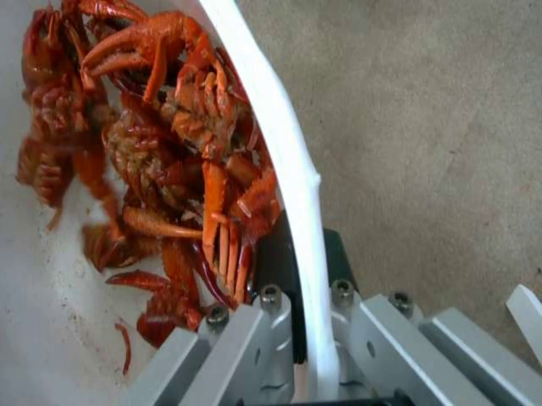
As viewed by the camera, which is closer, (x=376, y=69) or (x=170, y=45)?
(x=170, y=45)

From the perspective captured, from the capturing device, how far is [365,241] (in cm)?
73.8

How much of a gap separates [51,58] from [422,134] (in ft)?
2.356

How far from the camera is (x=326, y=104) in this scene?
0.729 m

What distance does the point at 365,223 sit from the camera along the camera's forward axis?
0.735m

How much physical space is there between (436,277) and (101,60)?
0.773 meters

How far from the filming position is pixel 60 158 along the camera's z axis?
171mm

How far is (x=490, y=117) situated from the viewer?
2.047ft

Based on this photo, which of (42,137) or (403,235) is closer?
(42,137)

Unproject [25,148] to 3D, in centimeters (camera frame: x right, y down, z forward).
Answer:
(-15.0, -2.5, 16.6)

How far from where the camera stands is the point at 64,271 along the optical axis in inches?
7.74

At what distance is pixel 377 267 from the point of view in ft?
2.412

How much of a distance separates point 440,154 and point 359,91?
226 mm

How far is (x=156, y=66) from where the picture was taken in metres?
0.139

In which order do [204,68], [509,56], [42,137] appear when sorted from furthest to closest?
[509,56]
[42,137]
[204,68]

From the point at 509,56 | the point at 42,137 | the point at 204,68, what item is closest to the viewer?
the point at 204,68

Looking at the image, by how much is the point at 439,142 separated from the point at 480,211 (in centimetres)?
15.4

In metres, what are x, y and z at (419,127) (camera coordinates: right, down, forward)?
(0.362, -0.139, 0.670)

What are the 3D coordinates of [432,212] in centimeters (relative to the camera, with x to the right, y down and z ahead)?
(39.9, 1.7, 68.1)

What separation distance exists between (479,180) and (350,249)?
32.5 cm

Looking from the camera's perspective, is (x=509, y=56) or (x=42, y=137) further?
(x=509, y=56)

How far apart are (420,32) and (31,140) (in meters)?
0.745

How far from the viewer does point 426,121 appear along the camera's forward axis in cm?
66.4
